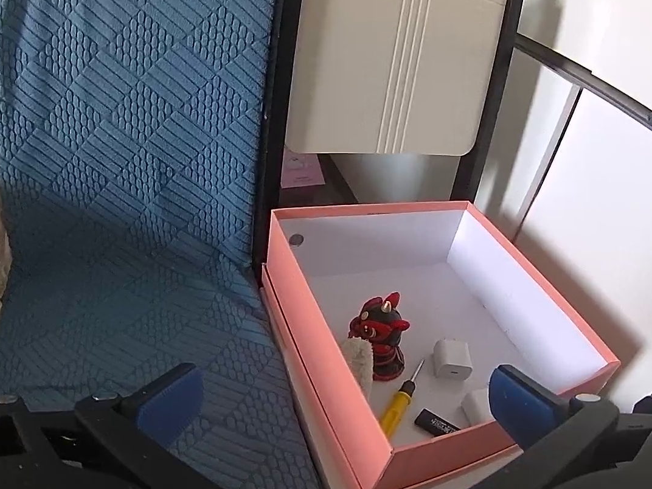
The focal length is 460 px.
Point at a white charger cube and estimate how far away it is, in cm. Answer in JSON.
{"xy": [450, 354], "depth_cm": 54.2}
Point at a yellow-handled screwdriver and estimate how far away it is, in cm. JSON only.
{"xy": [393, 414], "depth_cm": 47.0}
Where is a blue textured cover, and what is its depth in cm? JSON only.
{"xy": [129, 0], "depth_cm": 40.1}
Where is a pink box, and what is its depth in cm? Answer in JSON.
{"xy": [464, 283], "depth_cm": 70.4}
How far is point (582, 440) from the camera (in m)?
0.076
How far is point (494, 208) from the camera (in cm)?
81.3
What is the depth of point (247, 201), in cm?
58.3
